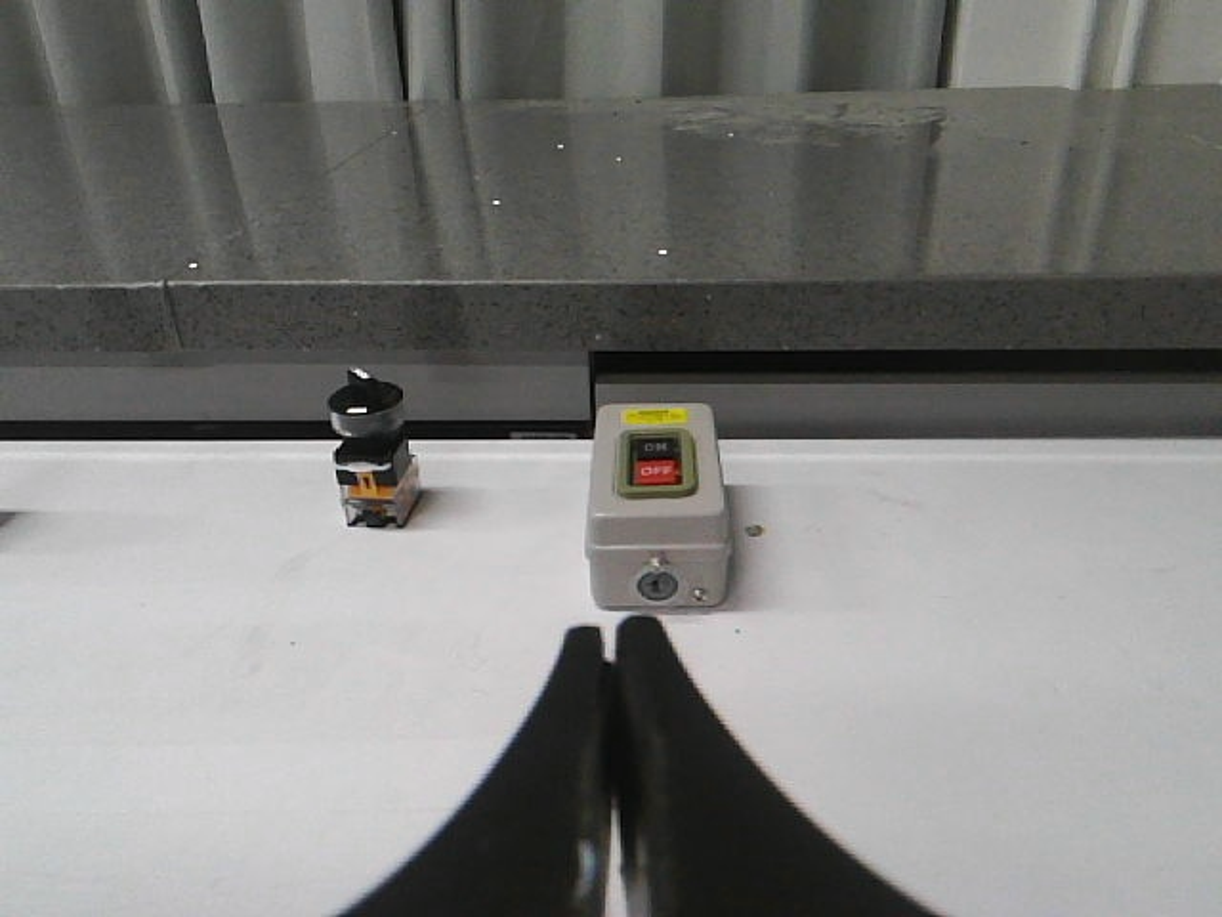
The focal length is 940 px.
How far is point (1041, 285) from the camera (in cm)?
46.5
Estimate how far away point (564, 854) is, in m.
0.067
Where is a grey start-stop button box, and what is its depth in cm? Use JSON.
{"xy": [659, 514], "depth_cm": 37.3}
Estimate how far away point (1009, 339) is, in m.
0.478
